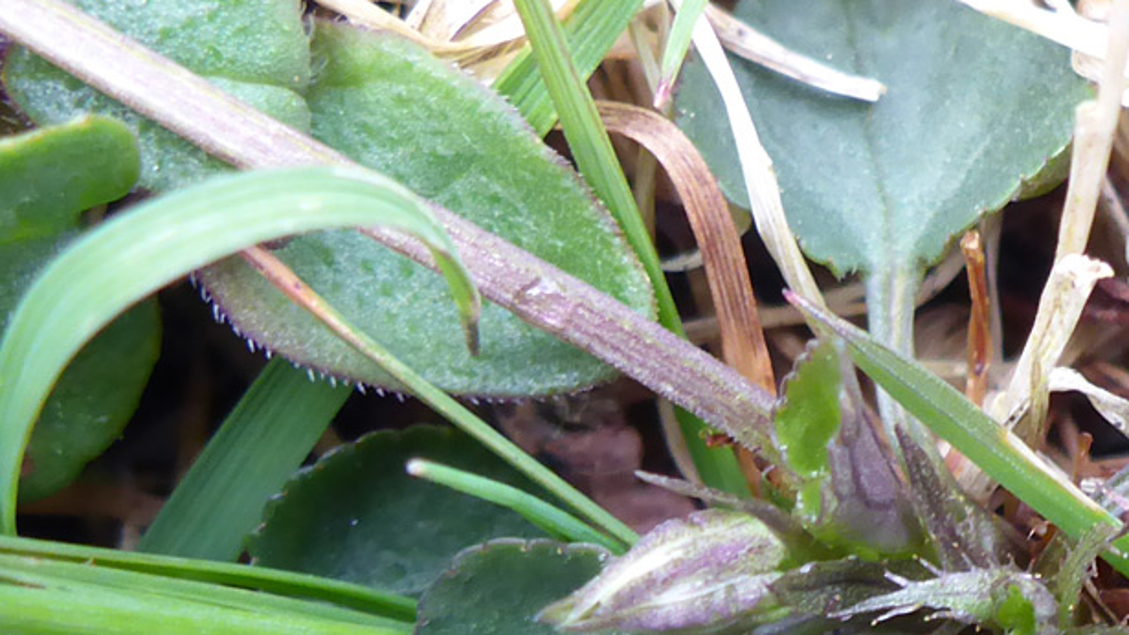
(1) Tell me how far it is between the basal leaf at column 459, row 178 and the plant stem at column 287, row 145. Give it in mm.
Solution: About 9 mm apart.
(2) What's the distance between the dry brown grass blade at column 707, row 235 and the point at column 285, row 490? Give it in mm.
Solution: Somewhere around 27 mm.
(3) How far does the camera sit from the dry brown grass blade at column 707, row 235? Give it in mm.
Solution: The camera is 103 mm from the dry brown grass blade at column 707, row 235.
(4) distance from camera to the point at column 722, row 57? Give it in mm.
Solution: The point at column 722, row 57 sits about 107 mm away.
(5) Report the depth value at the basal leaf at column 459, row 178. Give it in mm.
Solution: The basal leaf at column 459, row 178 sits about 98 mm away.
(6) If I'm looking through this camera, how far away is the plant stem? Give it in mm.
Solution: Its depth is about 94 mm.
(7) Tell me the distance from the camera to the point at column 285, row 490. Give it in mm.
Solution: Around 101 mm.
